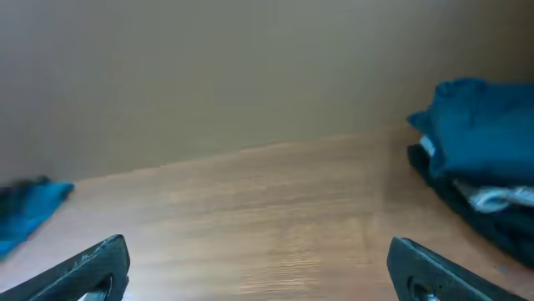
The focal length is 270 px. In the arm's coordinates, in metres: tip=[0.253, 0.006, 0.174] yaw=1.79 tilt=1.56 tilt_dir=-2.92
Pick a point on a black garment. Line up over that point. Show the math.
Black garment: at (505, 226)
Going straight down, the gripper lands: below the picture
Gap right in the picture ~ 0.206 m
Gap up in the picture ~ 0.139 m
Picture right, in the arm's axes = (cos(yaw), sin(yaw)) = (cos(1.79), sin(1.79)) = (-0.217, 0.976)
Picture up, in the arm's axes = (-sin(yaw), cos(yaw)) = (-0.976, -0.217)
Move = gap right * picture right + gap up * picture up = 0.206 * (-0.217, 0.976) + 0.139 * (-0.976, -0.217) = (-0.180, 0.171) m
New position = tip + move = (0.253, 0.006) + (-0.180, 0.171) = (0.073, 0.177) m
Length of the move = sqrt((-0.180)**2 + 0.171**2) = 0.248 m
Already lined up (within 0.02 m)? 0.248 >= 0.02, so no
